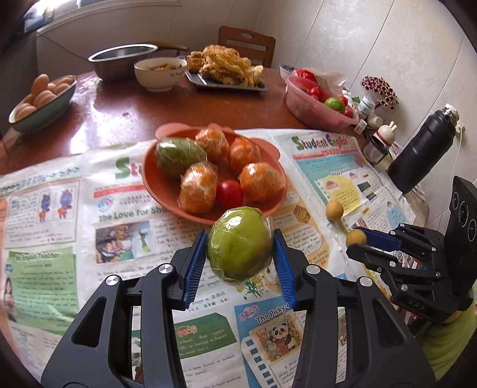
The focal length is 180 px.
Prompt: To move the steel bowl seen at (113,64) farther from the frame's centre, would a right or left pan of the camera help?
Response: Right.

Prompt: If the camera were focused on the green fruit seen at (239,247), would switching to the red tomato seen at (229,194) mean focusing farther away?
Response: Yes.

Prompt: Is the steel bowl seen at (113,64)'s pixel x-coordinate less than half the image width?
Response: Yes.

